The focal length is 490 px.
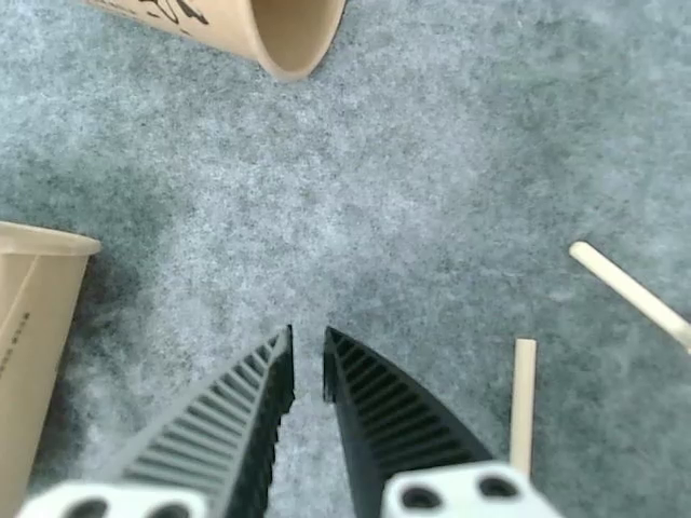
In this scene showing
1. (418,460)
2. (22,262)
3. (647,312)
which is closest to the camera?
(418,460)

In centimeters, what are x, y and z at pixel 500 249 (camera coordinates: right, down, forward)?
(4.8, -0.3, 15.2)

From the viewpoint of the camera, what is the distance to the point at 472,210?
0.153 meters

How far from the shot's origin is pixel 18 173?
0.167 m

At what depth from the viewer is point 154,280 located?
15.9 centimetres

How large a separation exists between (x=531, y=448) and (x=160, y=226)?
0.135 metres

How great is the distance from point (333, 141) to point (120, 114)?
0.074m

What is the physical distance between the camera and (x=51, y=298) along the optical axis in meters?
0.126

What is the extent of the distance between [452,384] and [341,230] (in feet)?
0.193

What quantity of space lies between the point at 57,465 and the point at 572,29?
0.216m

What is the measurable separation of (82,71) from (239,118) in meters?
0.059

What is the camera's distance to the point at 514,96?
157 millimetres

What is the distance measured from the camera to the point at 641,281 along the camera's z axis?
14.7 cm

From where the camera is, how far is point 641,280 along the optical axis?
14.7 cm

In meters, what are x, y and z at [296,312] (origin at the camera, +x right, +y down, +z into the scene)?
(-0.015, 0.017, 0.154)

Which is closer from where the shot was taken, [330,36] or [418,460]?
[418,460]

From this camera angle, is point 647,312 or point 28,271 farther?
point 647,312

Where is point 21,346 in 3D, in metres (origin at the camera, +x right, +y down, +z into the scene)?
(-0.078, 0.021, 0.118)

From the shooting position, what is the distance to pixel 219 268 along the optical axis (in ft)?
0.518

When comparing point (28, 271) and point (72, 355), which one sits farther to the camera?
point (72, 355)

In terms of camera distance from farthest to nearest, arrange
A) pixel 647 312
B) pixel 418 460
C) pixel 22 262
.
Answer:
pixel 647 312 > pixel 22 262 > pixel 418 460

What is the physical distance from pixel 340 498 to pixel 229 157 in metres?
0.113

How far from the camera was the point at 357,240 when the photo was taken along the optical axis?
0.155 m
